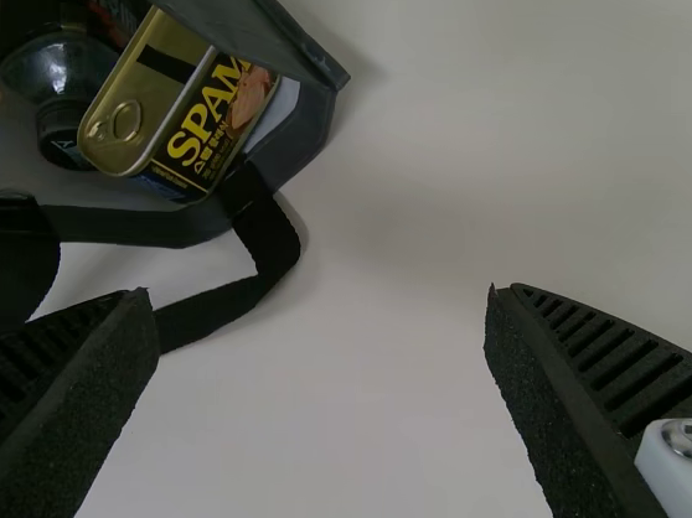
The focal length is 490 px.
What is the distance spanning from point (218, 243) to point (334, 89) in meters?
0.10

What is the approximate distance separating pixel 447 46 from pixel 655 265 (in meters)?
0.14

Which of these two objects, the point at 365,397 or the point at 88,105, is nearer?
the point at 365,397

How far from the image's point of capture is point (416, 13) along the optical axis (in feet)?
0.84

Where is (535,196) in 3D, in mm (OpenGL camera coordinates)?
(82, 27, -209)

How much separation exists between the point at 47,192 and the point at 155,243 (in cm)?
5.4

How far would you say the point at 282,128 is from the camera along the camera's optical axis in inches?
10.28

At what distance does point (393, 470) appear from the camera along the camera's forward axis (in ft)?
0.65

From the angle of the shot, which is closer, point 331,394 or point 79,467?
point 79,467

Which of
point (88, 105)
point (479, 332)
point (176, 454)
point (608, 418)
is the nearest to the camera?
point (608, 418)

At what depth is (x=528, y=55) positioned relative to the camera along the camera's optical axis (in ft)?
0.75

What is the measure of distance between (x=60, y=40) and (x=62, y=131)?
0.156ft

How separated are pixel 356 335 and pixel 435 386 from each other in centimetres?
4.1

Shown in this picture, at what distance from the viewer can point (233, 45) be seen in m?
0.18

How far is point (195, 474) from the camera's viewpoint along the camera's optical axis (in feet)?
0.74

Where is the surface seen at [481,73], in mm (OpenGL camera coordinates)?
(65, 89, -234)

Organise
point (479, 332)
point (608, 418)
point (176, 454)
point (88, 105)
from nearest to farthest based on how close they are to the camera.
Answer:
point (608, 418)
point (479, 332)
point (176, 454)
point (88, 105)

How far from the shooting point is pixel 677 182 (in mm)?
192

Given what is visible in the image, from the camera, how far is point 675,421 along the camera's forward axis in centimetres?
6.2

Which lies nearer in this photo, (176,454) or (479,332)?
(479,332)

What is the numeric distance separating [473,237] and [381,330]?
0.188 ft

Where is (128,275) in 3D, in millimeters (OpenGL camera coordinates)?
(-120, -9, -270)

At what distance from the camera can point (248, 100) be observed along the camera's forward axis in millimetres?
251
